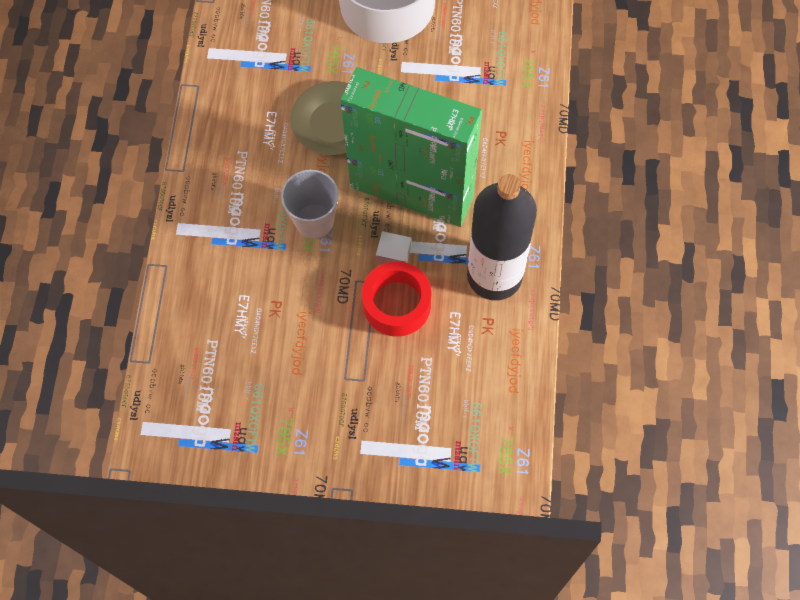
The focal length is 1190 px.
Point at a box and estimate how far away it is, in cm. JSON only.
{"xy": [410, 145], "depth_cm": 171.5}
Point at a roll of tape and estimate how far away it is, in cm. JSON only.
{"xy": [392, 276], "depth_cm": 184.2}
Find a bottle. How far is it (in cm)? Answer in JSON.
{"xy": [500, 238], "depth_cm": 163.8}
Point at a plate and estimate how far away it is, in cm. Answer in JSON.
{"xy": [320, 118], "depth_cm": 197.2}
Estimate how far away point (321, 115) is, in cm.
197.4
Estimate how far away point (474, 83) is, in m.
1.998
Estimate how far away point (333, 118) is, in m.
1.972
